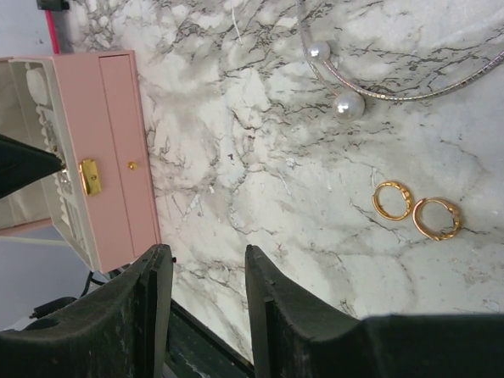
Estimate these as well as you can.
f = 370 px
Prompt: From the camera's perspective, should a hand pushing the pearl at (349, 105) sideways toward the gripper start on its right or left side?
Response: right

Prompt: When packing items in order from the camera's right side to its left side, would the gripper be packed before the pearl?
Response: no

